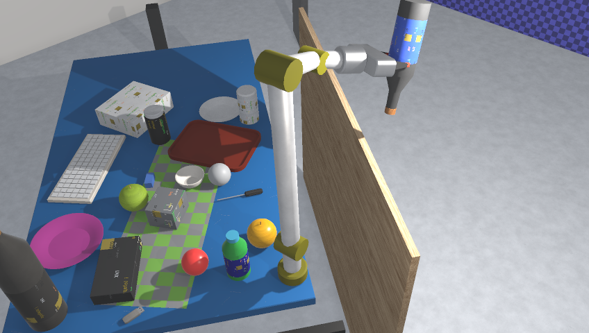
From the viewpoint of this photo, the box near (131, 108) is 1.66 metres away.
The camera sees the ball near (194, 261) at a depth of 1.20 metres.
The picture puts the block near (149, 180) at a depth of 1.47 metres.
Comparing how far the point at (272, 65) and the bottle near (405, 46) are from the camera, the nearer is the point at (272, 65).
